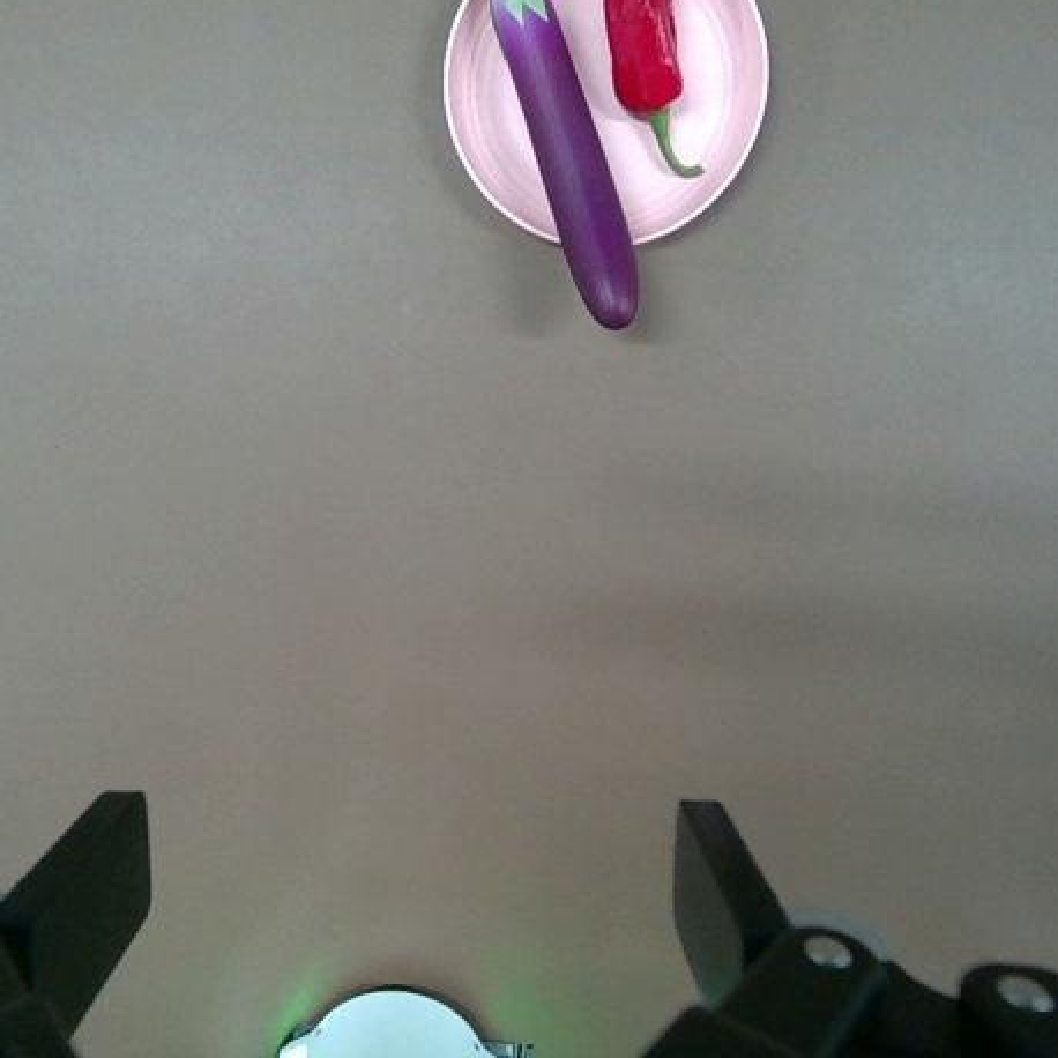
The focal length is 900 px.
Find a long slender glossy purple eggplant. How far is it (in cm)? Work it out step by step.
Pixel: (525, 24)
Opposite edges: (531, 147), (595, 127)
Size in the image = √((595 − 531)² + (147 − 127)²) = 67 px
Physical size ≈ 3.9 cm
Depth = focal length × physical size / size in the image = 900 × 3.9 / 67 = 52.4 cm
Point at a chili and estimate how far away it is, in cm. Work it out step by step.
Pixel: (654, 75)
Opposite edges: (613, 68), (677, 60)
Size in the image = √((677 − 613)² + (68 − 60)²) = 64 px
Physical size ≈ 3.8 cm
Depth = focal length × physical size / size in the image = 900 × 3.8 / 64 = 53.4 cm
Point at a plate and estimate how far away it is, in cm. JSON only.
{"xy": [721, 28], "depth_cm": 55.5}
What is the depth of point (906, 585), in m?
0.628
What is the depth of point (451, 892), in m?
0.691
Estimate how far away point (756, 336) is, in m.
0.600
